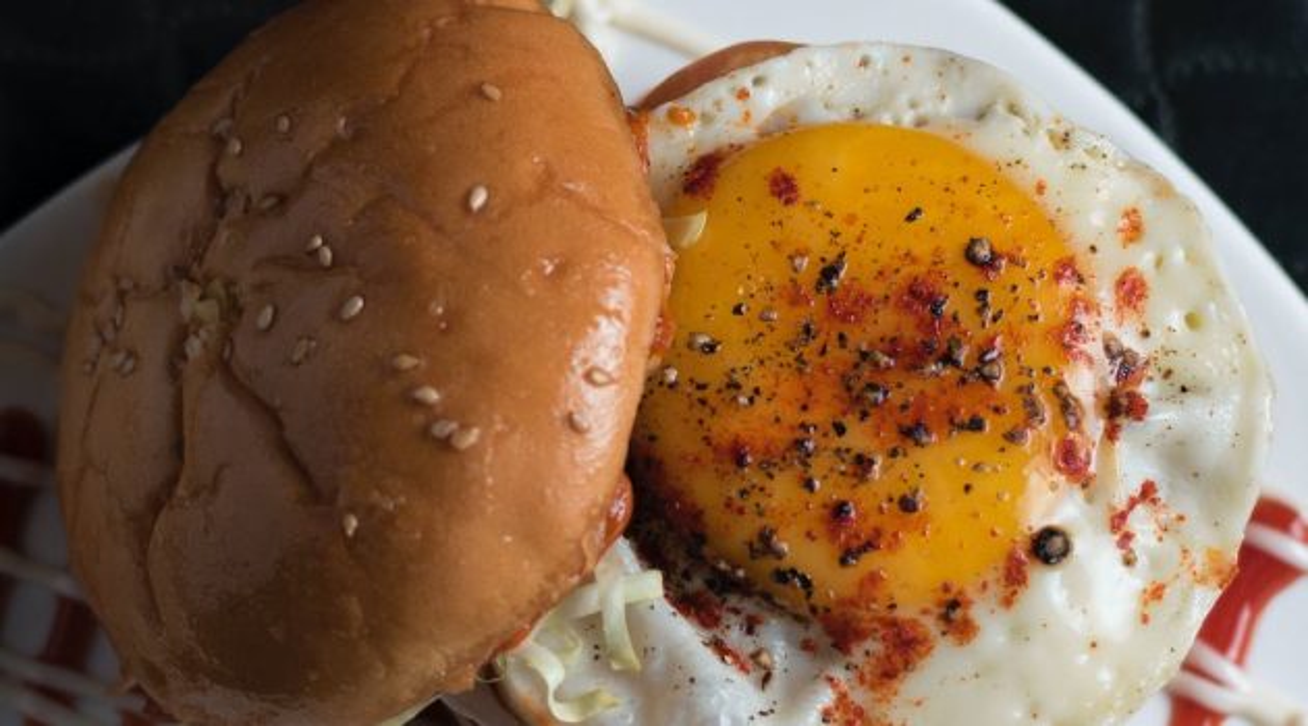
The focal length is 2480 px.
the egg yolk width, estimated (mm):
47
